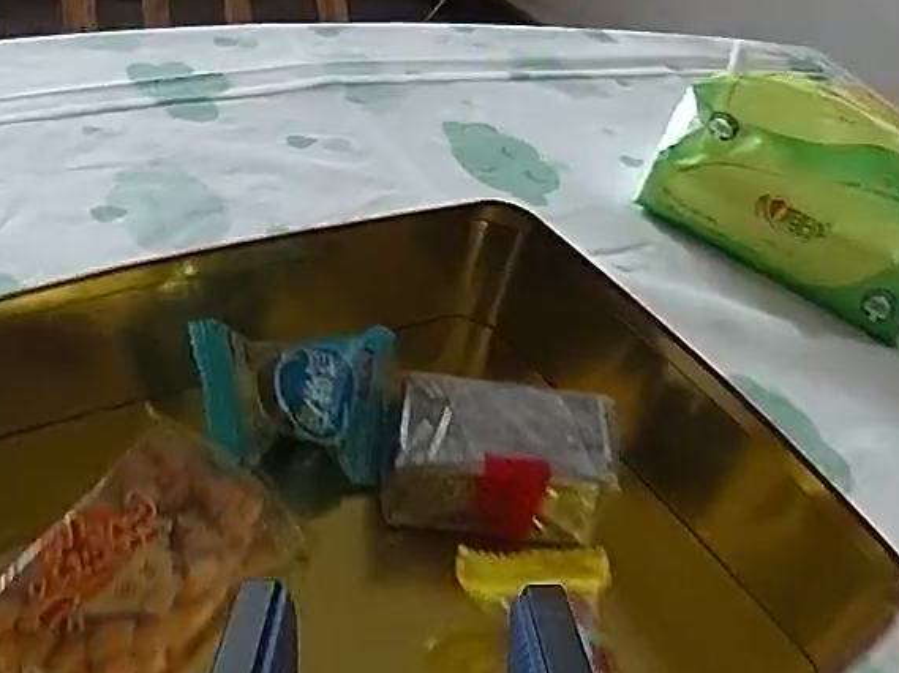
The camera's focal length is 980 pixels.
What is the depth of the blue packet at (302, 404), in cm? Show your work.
Physical size ≈ 5.0 cm
Edges: (204, 400), (385, 408)
Size in the image = √((385 - 204)² + (408 - 400)²) = 181 px
Distance = focal length × physical size / size in the image = 980 × 5.0 / 181 = 27.1 cm
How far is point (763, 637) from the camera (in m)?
0.252
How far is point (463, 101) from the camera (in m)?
0.477
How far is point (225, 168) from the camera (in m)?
0.389
